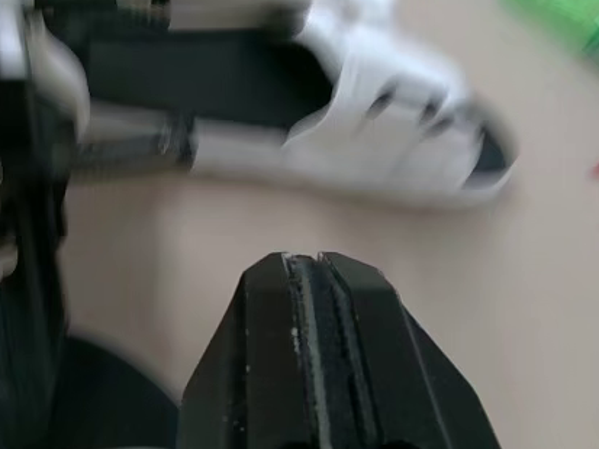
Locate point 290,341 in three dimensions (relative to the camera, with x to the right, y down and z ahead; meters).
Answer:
(-0.001, 0.013, 0.066)

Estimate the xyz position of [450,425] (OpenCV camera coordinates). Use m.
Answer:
(0.016, 0.021, 0.062)

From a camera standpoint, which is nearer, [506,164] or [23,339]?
[23,339]

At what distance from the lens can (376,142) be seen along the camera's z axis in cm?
25.1

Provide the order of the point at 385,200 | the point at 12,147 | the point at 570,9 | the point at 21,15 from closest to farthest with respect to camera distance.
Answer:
the point at 21,15 → the point at 12,147 → the point at 385,200 → the point at 570,9

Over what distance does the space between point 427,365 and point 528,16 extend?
48.7 centimetres

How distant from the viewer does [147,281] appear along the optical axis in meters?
0.21

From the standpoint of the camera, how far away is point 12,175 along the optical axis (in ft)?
0.43

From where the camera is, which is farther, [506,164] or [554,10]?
[554,10]

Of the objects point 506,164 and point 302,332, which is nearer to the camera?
point 302,332

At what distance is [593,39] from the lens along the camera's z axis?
50.0 cm

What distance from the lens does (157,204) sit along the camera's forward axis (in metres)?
0.23

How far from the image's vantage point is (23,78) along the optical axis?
11.1 cm

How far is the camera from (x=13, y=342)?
0.451 ft

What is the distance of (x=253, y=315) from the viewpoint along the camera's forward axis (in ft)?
0.23

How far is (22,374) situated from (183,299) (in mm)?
77

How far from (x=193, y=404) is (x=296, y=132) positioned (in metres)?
0.19

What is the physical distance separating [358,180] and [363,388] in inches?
8.30

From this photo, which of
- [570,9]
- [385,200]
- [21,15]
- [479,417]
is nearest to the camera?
[479,417]

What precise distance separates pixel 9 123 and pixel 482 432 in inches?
4.45

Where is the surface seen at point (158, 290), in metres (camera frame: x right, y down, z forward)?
(-0.052, 0.024, 0.206)

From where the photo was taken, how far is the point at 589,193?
35.0 centimetres

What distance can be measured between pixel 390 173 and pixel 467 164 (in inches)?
1.53
